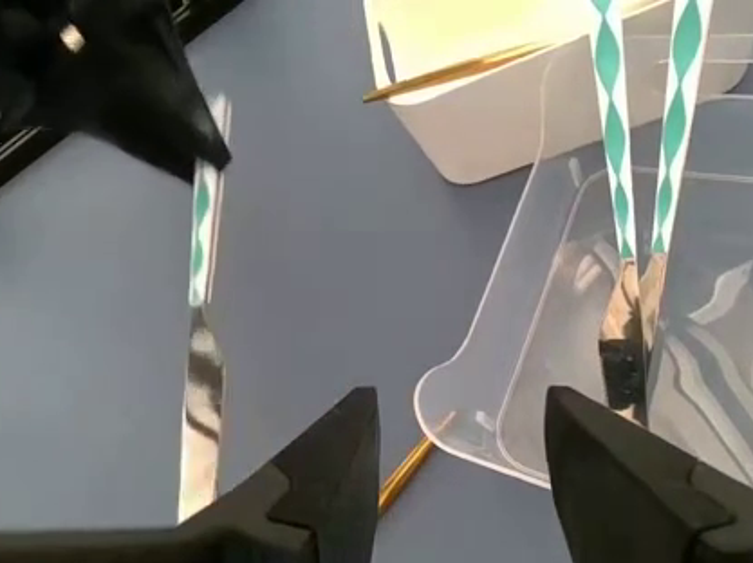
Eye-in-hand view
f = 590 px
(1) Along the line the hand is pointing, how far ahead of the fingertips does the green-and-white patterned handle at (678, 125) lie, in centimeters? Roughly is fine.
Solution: ~15 centimeters
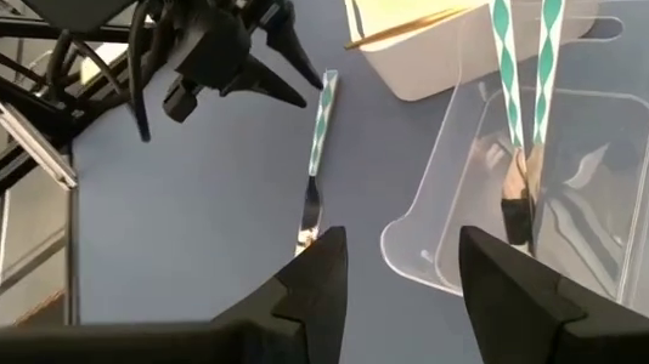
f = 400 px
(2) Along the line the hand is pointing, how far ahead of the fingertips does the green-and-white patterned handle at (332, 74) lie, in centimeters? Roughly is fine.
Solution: ~34 centimeters
